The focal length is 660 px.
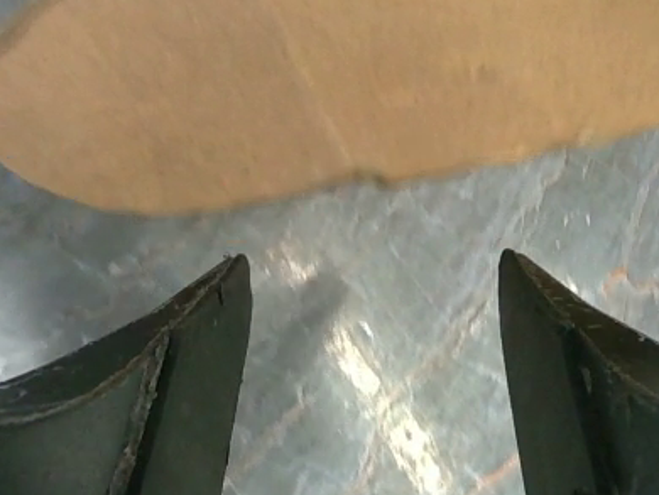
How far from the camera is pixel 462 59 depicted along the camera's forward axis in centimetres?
8.2

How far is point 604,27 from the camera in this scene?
9.5 centimetres

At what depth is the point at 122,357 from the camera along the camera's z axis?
93 millimetres

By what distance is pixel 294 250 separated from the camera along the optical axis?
19.5 centimetres

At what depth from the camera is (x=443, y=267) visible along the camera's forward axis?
21.0 centimetres

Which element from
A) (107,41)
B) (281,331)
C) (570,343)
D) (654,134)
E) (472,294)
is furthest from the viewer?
(654,134)

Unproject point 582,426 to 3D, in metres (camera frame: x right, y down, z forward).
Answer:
(0.033, 0.023, 0.086)

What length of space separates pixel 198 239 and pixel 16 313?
4.8cm

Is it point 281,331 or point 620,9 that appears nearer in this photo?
point 620,9

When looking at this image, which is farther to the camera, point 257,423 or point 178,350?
point 257,423

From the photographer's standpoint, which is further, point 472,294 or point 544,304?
point 472,294

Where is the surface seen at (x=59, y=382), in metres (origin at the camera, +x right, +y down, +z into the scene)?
(-0.033, 0.016, 0.085)

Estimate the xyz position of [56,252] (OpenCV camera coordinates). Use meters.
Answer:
(-0.069, 0.001, 0.175)

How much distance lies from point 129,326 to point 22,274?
0.081 m

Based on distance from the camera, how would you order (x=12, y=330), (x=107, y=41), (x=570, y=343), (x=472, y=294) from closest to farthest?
(x=107, y=41), (x=570, y=343), (x=12, y=330), (x=472, y=294)

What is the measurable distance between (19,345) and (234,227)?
0.198 ft

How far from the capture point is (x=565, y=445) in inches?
3.71

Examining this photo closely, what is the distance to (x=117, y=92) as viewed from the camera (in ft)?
0.226

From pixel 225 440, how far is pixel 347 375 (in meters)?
0.074

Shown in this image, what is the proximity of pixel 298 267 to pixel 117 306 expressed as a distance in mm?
50

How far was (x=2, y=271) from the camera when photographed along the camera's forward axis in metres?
0.171

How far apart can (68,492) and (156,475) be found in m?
0.025

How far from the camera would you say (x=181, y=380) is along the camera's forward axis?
100 millimetres
